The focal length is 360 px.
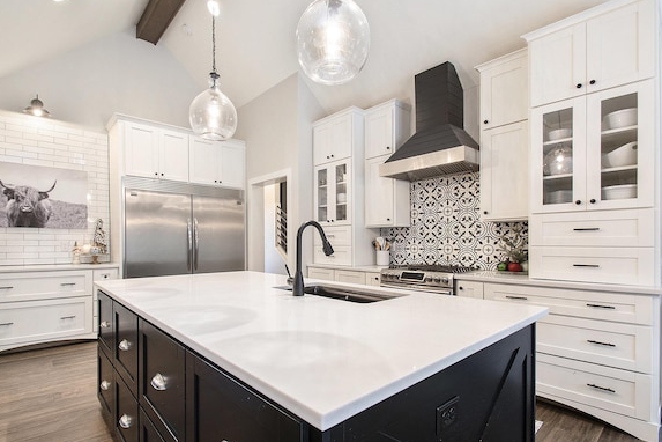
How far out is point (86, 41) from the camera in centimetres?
425

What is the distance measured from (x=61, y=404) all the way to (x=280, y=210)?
401 cm

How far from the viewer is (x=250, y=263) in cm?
519

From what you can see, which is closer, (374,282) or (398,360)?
(398,360)

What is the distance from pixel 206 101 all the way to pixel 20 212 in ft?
10.2

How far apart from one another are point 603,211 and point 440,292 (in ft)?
3.99

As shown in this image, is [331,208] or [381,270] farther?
[331,208]

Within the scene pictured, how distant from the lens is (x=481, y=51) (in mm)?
3204

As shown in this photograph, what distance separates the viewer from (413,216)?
392cm

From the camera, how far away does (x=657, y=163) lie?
2144mm

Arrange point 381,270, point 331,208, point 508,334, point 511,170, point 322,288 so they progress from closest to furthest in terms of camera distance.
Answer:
point 508,334 → point 322,288 → point 511,170 → point 381,270 → point 331,208

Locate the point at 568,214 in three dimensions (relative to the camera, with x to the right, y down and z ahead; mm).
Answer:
(1594, -42, 2461)

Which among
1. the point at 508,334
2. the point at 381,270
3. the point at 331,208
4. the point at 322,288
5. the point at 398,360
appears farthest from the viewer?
the point at 331,208

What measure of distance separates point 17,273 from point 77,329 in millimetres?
823

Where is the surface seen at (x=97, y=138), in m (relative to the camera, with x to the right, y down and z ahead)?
(-2.96, -1.05, 4.38)

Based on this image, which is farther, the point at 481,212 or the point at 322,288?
the point at 481,212

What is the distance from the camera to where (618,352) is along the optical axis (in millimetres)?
2182

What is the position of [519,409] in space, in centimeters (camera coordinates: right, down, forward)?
(68, 68, 132)

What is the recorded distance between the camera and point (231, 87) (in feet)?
17.0

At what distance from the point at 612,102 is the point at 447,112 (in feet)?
3.99

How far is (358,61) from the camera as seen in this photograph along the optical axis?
63.0 inches

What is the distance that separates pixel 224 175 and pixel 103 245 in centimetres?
177

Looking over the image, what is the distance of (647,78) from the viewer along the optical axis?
2176 mm
